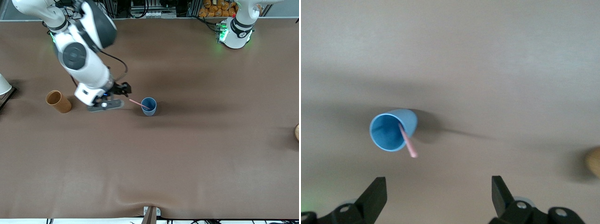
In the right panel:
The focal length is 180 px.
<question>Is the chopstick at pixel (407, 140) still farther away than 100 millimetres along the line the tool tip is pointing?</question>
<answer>yes</answer>
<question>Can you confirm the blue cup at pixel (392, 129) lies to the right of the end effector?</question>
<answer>no</answer>
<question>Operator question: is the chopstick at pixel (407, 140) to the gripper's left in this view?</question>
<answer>yes</answer>
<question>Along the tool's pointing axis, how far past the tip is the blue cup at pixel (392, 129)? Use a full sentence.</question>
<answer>Depth-wise, along the approach, the blue cup at pixel (392, 129) lies in front of the fingers by 10.7 inches.</answer>
